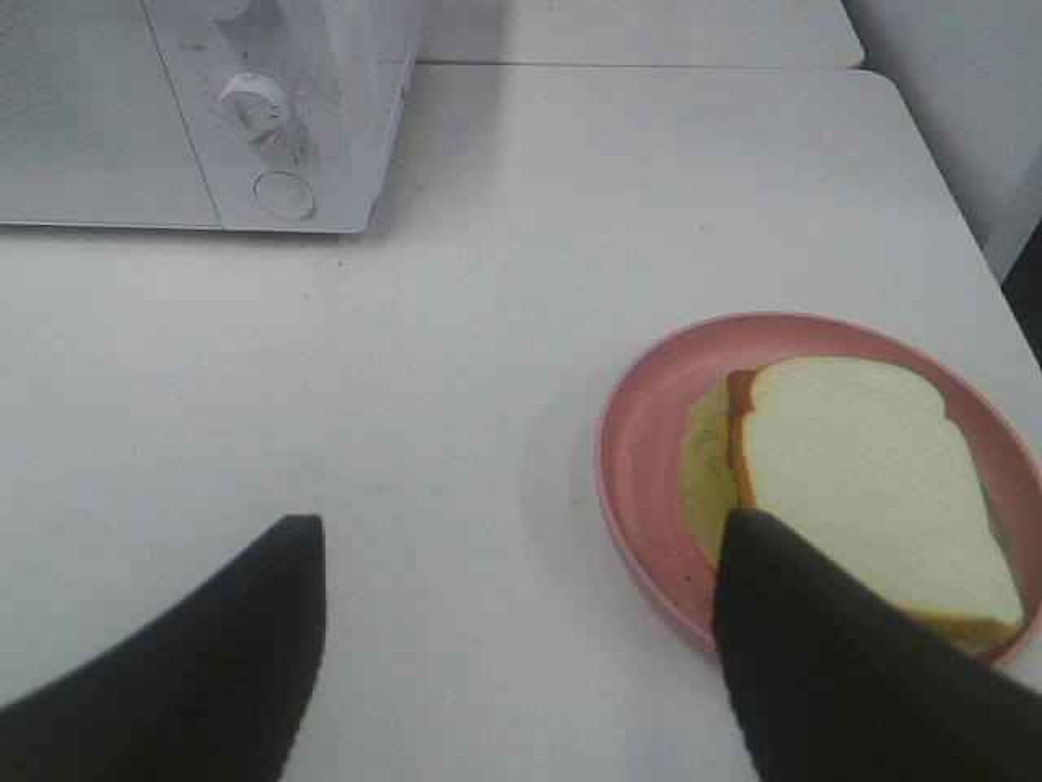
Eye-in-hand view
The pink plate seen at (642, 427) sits 17 inches from the camera.
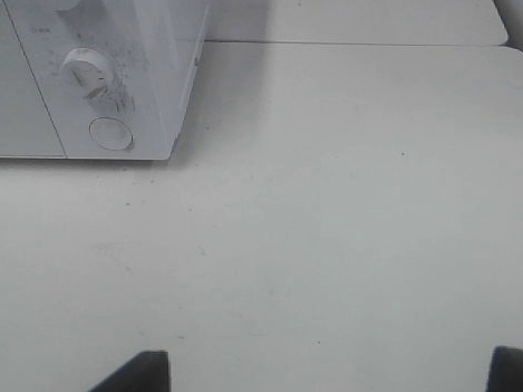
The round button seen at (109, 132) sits 19 inches from the camera.
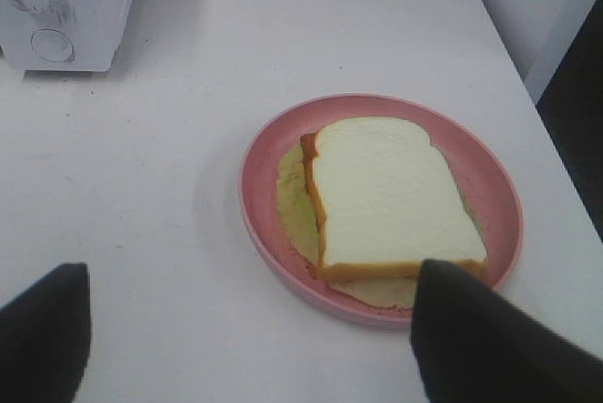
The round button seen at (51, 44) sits 19 inches from the camera.
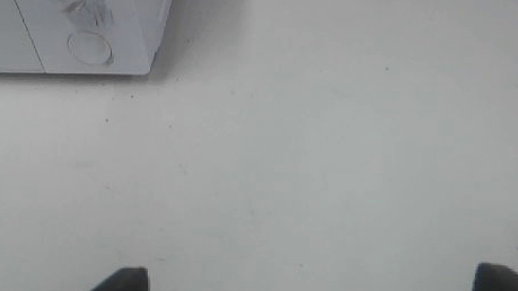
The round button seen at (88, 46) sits 19 inches from the camera.
